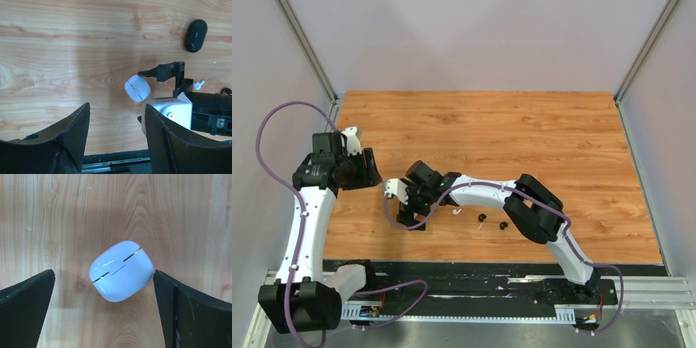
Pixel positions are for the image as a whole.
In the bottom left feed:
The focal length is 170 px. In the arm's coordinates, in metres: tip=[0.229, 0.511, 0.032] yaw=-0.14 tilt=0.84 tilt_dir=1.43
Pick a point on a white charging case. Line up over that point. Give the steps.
White charging case: at (121, 271)
Going straight down, the gripper lands at: (102, 274)
Offset right in the picture ≈ 0.017 m
Offset up in the picture ≈ 0.004 m
Picture right, in the arm's axes = (cos(yaw), sin(yaw)) = (cos(-0.14), sin(-0.14)) = (0.990, -0.140)
Picture up, in the arm's axes = (-sin(yaw), cos(yaw)) = (0.140, 0.990)
Move = offset right × picture right + offset up × picture up = 0.017 × (0.990, -0.140) + 0.004 × (0.140, 0.990) = (0.017, 0.002) m
Target = tip + move = (0.229, 0.511) + (0.017, 0.002) = (0.246, 0.513) m
Distance to move = √(0.017² + 0.002²) = 0.017 m
Lined up before the move (within 0.02 m)? 0.017 < 0.02, so yes
